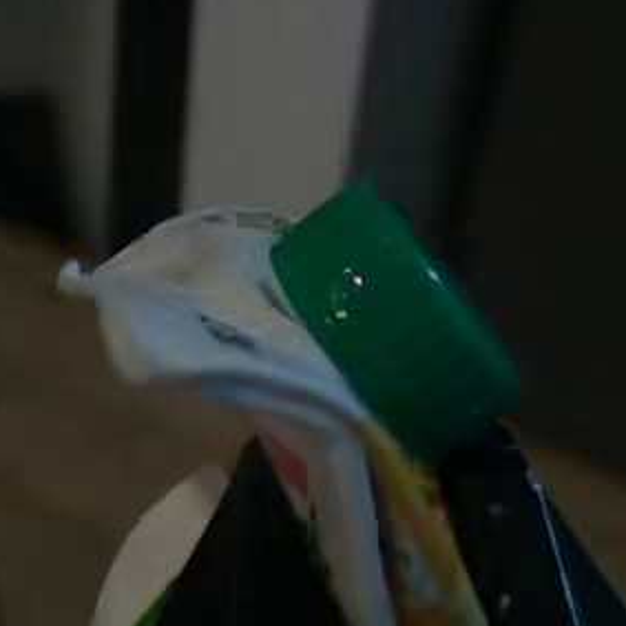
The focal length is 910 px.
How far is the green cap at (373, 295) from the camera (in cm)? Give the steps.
Actual size: about 2.5 cm
Endpoints: (310, 213), (479, 432)
Apparent size = sqrt((479 - 310)^2 + (432 - 213)^2) = 277 px
Depth = focal length * actual size / apparent size = 910 * 2.5 / 277 = 8.2 cm
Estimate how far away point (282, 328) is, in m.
0.076
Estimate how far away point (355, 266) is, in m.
0.078
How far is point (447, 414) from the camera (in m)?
0.076
